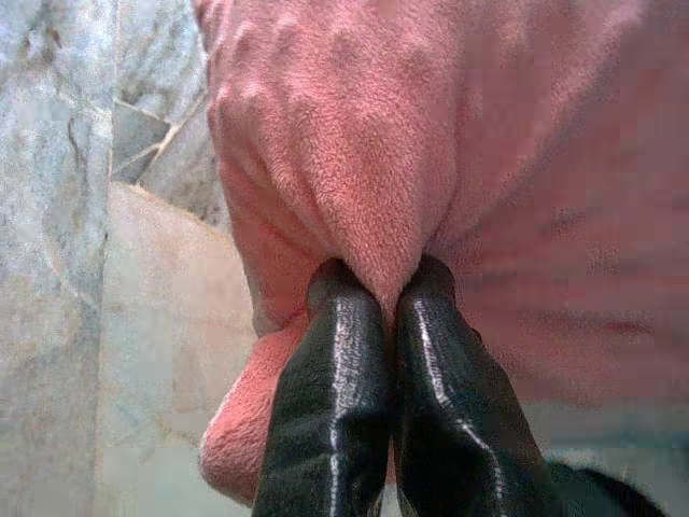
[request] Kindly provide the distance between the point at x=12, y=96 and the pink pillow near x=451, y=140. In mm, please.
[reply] approx. 701 mm
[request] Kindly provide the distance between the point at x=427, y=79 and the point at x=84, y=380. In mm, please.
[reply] approx. 526 mm
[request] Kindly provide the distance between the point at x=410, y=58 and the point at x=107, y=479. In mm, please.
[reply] approx. 524 mm
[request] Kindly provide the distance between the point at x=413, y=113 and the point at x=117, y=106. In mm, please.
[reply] approx. 600 mm
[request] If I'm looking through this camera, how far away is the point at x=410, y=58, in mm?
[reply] approx. 82 mm
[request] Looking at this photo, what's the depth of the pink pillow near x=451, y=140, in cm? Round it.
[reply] approx. 9 cm
